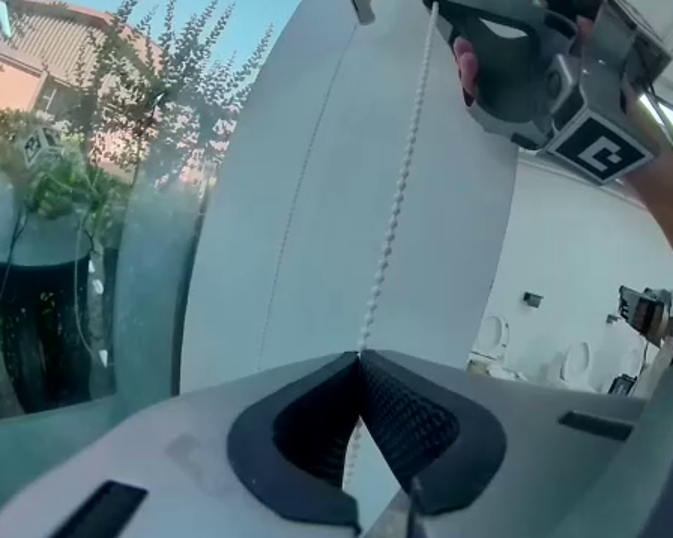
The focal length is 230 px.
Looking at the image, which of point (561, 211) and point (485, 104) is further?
point (561, 211)

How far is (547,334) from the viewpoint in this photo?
1694 millimetres

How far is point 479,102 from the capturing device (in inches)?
4.53

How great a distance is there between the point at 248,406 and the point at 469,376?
0.249 ft

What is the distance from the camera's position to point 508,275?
1.888 m

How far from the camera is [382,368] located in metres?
0.088

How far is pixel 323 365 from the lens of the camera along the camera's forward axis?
0.313 ft

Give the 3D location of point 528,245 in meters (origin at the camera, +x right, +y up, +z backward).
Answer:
(1.892, 0.187, -1.809)

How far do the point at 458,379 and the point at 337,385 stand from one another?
0.157ft

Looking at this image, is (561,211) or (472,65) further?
(561,211)

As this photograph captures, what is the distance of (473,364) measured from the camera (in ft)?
4.413

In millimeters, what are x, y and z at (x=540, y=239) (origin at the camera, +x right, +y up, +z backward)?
(2016, 241, -1753)

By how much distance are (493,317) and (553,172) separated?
5.358 feet

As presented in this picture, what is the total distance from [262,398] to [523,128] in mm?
206

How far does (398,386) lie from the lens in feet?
0.256

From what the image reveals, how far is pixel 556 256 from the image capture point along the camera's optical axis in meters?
1.676
